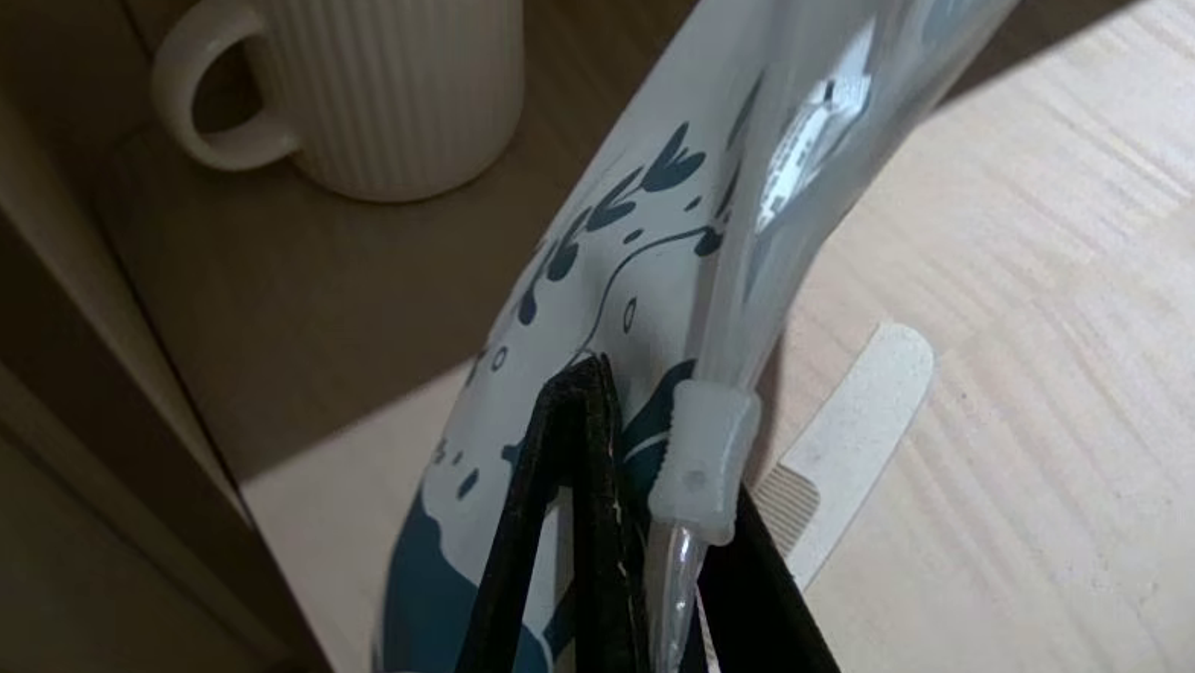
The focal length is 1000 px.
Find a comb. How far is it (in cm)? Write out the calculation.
Location: (856, 427)
Endpoints: (808, 426), (880, 473)
Size in the image = sqrt((880 - 808)^2 + (473 - 426)^2) = 86 px
Real size: about 2.5 cm
Depth = focal length * real size / size in the image = 1000 * 2.5 / 86 = 29.1 cm
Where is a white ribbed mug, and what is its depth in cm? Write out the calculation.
Location: (376, 32)
Endpoints: (168, 34), (522, 34)
Size in the image = 522 - 168 = 354 px
Real size: about 10.7 cm
Depth = focal length * real size / size in the image = 1000 * 10.7 / 354 = 30.2 cm
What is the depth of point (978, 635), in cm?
27.7
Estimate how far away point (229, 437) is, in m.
0.306
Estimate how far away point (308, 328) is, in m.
0.323
